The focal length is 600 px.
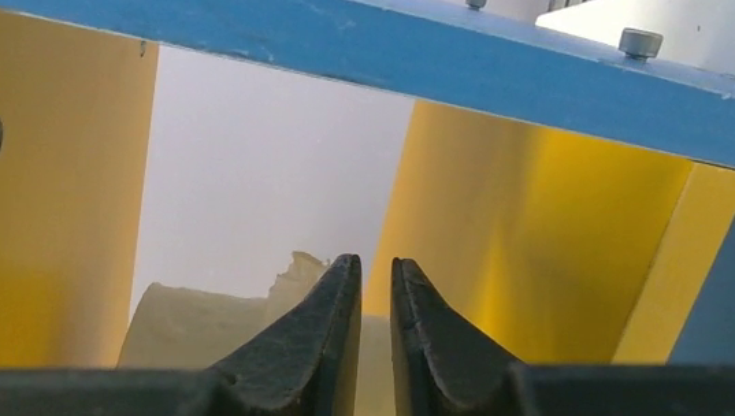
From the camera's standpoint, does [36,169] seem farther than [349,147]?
No

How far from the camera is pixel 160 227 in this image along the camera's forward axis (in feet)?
1.68

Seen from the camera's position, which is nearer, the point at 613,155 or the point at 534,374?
the point at 534,374

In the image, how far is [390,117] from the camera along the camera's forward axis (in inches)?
19.83

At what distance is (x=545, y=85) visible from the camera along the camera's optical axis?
89 millimetres

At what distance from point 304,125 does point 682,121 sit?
0.42 m

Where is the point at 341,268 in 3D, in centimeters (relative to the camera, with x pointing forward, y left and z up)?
(12.9, 0.5, -1.3)

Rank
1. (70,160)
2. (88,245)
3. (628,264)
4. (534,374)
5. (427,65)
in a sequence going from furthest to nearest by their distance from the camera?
(88,245)
(70,160)
(628,264)
(427,65)
(534,374)

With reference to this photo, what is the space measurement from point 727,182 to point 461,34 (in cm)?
5.5

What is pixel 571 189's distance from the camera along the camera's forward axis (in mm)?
136

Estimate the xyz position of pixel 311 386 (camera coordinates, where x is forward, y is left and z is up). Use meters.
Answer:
(0.069, 0.006, -0.021)

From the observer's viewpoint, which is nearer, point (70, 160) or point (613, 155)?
point (613, 155)

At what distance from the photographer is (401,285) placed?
0.12 metres

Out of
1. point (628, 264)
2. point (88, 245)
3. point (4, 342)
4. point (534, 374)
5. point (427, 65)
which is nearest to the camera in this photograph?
point (534, 374)

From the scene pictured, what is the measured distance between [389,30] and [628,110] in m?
0.04

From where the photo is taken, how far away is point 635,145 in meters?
0.10

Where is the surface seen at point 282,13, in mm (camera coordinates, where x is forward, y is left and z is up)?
(81, 11, 27)

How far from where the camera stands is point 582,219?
5.11 inches

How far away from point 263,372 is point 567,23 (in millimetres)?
455

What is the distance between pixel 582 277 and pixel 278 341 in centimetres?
7.0

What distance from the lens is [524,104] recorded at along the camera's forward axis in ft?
0.29

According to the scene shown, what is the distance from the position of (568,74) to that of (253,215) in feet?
1.47

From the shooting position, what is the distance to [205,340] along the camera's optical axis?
0.18 m
